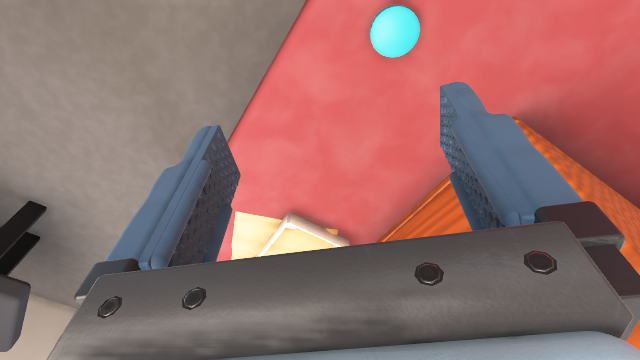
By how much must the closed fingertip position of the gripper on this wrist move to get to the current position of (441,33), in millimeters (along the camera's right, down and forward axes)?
(107, -115, 170)

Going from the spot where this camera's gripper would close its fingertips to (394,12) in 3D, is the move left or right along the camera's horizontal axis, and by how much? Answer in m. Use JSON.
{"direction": "right", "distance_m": 0.060}

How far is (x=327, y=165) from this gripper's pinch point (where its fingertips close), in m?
0.26

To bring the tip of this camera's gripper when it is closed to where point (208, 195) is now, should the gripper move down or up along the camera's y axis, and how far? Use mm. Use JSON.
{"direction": "down", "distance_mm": 26}

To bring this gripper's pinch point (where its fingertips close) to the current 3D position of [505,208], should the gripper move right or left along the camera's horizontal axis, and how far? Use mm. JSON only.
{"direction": "right", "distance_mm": 39}

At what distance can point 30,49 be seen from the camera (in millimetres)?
1092

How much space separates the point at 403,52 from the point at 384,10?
41mm

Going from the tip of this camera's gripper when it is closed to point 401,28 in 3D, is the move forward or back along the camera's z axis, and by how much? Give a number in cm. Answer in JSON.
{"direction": "forward", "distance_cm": 15.9}

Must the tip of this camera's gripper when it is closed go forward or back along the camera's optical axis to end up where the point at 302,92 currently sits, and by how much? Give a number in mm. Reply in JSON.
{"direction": "forward", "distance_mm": 209}

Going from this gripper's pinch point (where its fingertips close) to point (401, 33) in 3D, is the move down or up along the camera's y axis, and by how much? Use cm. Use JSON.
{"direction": "up", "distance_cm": 11.1}

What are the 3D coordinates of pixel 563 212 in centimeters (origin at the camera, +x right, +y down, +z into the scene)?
(5.2, 0.7, 7.5)

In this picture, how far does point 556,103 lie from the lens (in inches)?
14.20

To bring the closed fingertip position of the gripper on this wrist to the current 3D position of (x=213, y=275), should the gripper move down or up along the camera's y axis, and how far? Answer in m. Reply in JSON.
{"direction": "down", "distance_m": 0.039}

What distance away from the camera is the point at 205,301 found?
2.56 inches

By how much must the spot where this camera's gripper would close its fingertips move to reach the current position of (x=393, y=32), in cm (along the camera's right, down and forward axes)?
(6.1, -11.2, 16.2)

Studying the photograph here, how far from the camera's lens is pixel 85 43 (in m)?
1.08

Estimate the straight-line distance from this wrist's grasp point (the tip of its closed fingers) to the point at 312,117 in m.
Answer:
0.23

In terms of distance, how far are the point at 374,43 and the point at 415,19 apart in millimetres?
40

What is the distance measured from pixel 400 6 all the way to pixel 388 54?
0.04 m

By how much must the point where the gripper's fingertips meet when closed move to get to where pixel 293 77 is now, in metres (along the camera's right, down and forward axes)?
(-0.031, -0.083, 0.199)
